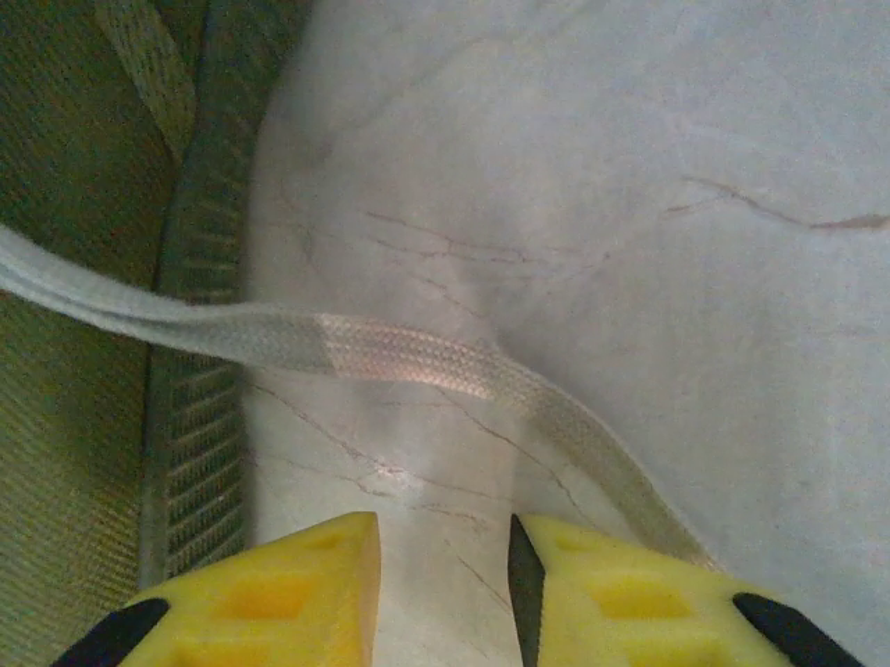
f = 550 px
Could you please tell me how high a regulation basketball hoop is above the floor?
10 feet (about 3.05 metres)
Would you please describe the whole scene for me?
A flat, pale braided cord runs across a whitish surface marked with thin brownish, vein-like lines. On the left is an olive-green item with a woven texture and a ribbed edge, which the cord passes over. Two yellow gripper jaws with black parts reach in from the bottom.
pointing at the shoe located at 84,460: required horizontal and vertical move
left: 1.9 in and up: 1.0 in
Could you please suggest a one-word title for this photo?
Cord
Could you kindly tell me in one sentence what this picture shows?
It shows a pale woven cord lying across a veined whitish surface and over a green textured item, with yellow gripper jaws at the bottom.
